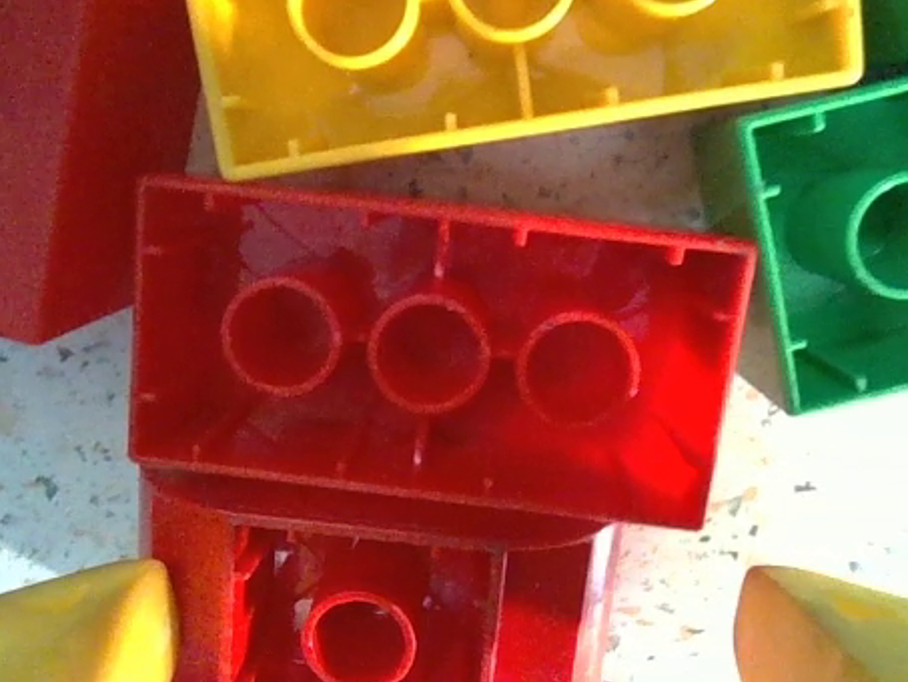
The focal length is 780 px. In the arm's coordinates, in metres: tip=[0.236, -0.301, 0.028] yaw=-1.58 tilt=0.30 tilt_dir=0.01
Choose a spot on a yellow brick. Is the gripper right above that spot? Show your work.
Yellow brick: pixel (522, 3)
Where the gripper would land: (451, 606)
Gap right in the image ≈ 0.008 m
Gap up in the image ≈ 0.069 m
Image right, in the arm's axes = (cos(yaw), sin(yaw)) = (cos(-1.58), sin(-1.58)) = (-0.009, -1.000)
Image up, in the arm's axes = (-sin(yaw), cos(yaw)) = (1.000, -0.009)
Move = gap right · image right + gap up · image up = 0.008 · (-0.009, -1.000) + 0.069 · (1.000, -0.009) = (0.069, -0.009) m
Target = tip + move = (0.236, -0.301) + (0.069, -0.009) = (0.305, -0.310) m
Length of the move = √(0.069² + (-0.009)²) = 0.070 m
Lined up (within 0.02 m)? 0.070 ≥ 0.02, so no
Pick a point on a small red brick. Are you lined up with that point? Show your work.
Small red brick: pixel (371, 642)
Where the gripper would land: (451, 606)
Gap right in the image ≈ -0.010 m
Gap up in the image ≈ -0.005 m
Image right, in the arm's axes = (cos(yaw), sin(yaw)) = (cos(-1.58), sin(-1.58)) = (-0.009, -1.000)
Image up, in the arm's axes = (-sin(yaw), cos(yaw)) = (1.000, -0.009)
Move = gap right · image right + gap up · image up = -0.010 · (-0.009, -1.000) + (-0.005) · (1.000, -0.009) = (-0.005, 0.010) m
Target = tip + move = (0.236, -0.301) + (-0.005, 0.010) = (0.231, -0.291) m
Length of the move = √((-0.005)² + 0.010²) = 0.011 m
Lined up (within 0.02 m)? 0.011 < 0.02, so yes
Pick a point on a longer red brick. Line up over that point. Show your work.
Longer red brick: pixel (429, 352)
Where the gripper would land: (451, 606)
Gap right in the image ≈ -0.002 m
Gap up in the image ≈ 0.031 m
Image right, in the arm's axes = (cos(yaw), sin(yaw)) = (cos(-1.58), sin(-1.58)) = (-0.009, -1.000)
Image up, in the arm's axes = (-sin(yaw), cos(yaw)) = (1.000, -0.009)
Move = gap right · image right + gap up · image up = -0.002 · (-0.009, -1.000) + 0.031 · (1.000, -0.009) = (0.031, 0.002) m
Target = tip + move = (0.236, -0.301) + (0.031, 0.002) = (0.267, -0.299) m
Length of the move = √(0.031² + 0.002²) = 0.031 m
Lined up before the move (within 0.02 m)? 0.031 ≥ 0.02, so no
